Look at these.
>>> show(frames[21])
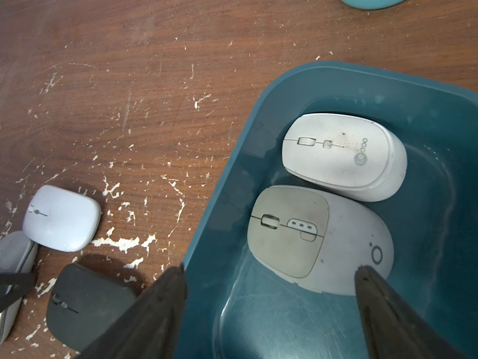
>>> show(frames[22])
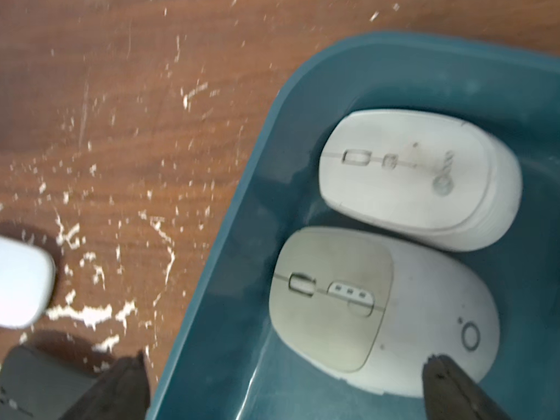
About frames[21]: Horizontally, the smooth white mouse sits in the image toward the right.
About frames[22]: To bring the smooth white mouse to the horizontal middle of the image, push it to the right.
